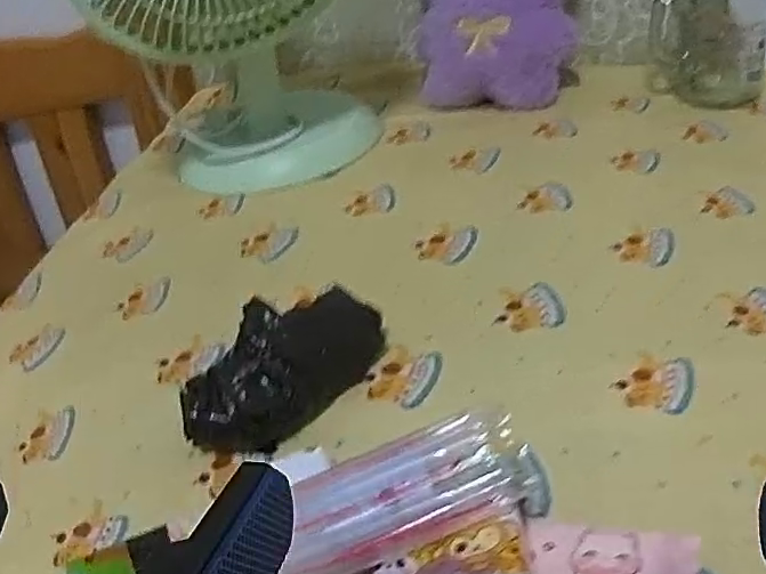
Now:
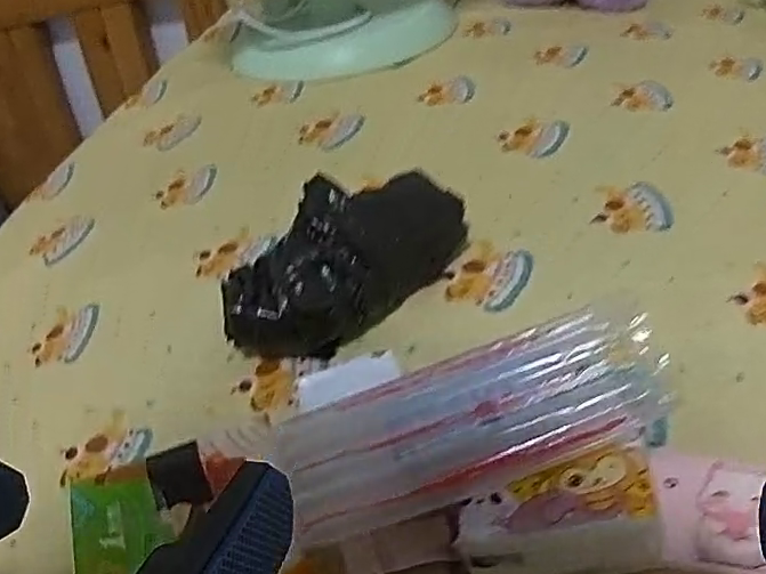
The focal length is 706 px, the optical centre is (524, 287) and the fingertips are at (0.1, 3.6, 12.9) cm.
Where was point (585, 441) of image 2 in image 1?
[470, 515]
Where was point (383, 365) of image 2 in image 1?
[314, 459]
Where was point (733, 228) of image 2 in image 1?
[619, 320]
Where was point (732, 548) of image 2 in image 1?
out of view
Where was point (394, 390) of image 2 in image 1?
[326, 478]
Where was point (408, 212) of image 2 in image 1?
[331, 327]
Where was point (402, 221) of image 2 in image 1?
[327, 335]
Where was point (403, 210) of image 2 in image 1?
[328, 325]
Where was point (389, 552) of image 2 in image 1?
out of view
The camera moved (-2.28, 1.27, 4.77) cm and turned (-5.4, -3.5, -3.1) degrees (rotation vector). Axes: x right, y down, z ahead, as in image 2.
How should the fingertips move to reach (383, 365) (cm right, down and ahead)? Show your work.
In image 1: (314, 459)
Lens distortion: too large to triangulate
Estimated depth: about 22.3 cm
Right of the camera = (x - centre x) * depth / focal length = (383 - 524) * 22.3 / 706 = -4.5 cm
Down from the camera = (y - centre y) * depth / focal length = (365 - 287) * 22.3 / 706 = 2.5 cm
From the fingertips = (right, down, depth) - fingertips = (-4.5, 2.5, 22.3) - (0.1, 3.6, 12.9) = (-4.6, -1.1, 9.4) cm
Between the fingers? no
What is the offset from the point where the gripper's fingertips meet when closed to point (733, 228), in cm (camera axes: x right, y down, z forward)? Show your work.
In image 1: (619, 320)
Lens distortion: too large to triangulate
Estimated depth: about 29.9 cm
Right of the camera: about 9.2 cm
Down from the camera: about -2.6 cm
From the fingertips = (right, down, depth) - fingertips = (9.2, -2.6, 29.9) - (0.1, 3.6, 12.9) = (9.1, -6.2, 17.0) cm
Between the fingers? no
